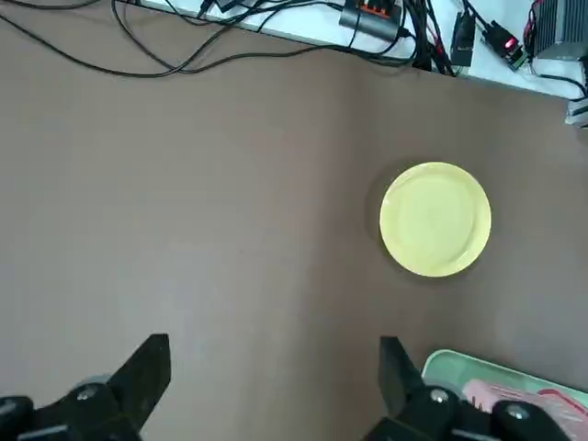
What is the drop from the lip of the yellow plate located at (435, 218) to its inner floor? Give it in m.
0.013
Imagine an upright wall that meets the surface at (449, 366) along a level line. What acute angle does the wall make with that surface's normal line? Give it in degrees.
1
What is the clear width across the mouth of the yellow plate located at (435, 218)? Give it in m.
0.172
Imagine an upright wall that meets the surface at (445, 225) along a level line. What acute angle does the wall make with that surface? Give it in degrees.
89
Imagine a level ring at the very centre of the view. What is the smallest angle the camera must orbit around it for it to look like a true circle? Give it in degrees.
3
